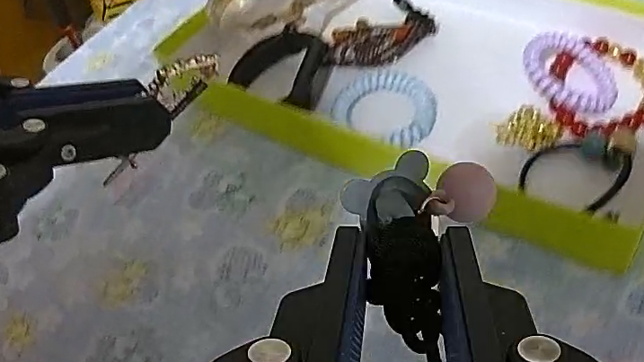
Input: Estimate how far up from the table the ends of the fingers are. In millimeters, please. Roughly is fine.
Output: 83 mm.
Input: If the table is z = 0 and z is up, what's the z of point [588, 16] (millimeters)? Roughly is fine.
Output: 16 mm.
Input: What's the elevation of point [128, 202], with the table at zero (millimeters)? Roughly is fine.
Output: 0 mm.
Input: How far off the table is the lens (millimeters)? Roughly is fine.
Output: 197 mm.
